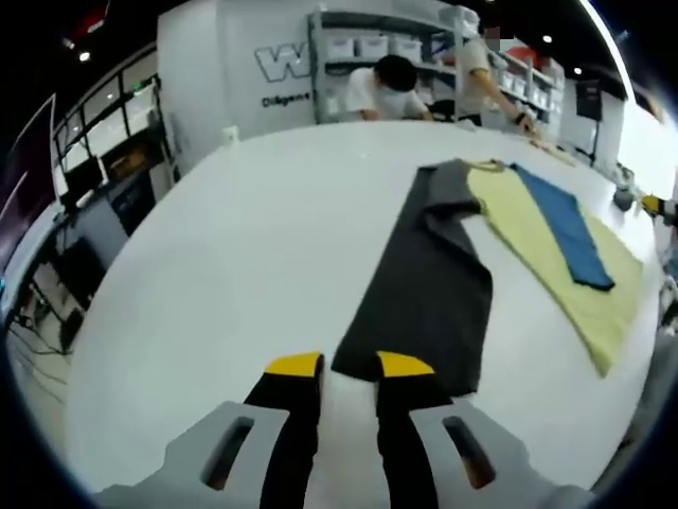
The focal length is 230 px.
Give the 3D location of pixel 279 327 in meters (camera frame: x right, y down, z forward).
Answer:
(-0.045, 0.050, 0.147)

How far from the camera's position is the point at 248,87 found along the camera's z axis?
1.752 meters

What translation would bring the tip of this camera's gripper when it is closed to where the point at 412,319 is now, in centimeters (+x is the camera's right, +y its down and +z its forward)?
(4.9, -0.6, 2.0)

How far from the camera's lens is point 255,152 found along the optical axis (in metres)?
0.574

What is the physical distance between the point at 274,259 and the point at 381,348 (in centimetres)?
12.5

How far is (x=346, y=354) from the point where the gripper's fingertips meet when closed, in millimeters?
12

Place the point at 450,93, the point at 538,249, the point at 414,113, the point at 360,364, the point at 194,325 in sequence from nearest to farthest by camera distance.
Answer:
1. the point at 360,364
2. the point at 194,325
3. the point at 538,249
4. the point at 414,113
5. the point at 450,93

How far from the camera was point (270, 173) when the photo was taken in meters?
0.394

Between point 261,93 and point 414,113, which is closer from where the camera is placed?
point 414,113

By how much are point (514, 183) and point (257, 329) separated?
46.3cm

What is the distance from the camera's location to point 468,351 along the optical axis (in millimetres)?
120

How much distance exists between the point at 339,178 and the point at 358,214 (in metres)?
0.117

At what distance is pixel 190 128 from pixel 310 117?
1.349m

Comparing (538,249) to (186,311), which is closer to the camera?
(186,311)

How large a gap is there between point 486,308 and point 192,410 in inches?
8.69

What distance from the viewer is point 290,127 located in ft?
7.244

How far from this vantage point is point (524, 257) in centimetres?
17.6

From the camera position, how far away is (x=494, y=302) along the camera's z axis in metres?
0.146

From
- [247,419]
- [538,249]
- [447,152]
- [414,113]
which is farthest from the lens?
[414,113]

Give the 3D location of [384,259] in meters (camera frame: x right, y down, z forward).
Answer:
(0.034, 0.004, 0.193)

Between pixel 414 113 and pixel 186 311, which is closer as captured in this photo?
pixel 186 311

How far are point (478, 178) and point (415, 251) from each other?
0.257m

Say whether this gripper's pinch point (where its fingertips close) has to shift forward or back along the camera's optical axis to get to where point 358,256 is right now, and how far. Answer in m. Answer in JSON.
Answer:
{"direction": "forward", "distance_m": 0.074}

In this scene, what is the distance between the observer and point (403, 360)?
0.093m

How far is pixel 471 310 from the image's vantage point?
144mm

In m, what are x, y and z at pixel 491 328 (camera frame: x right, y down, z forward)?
(0.105, 0.052, 0.131)

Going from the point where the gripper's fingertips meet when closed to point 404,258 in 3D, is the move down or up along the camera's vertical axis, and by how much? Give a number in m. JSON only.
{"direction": "up", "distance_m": 0.048}
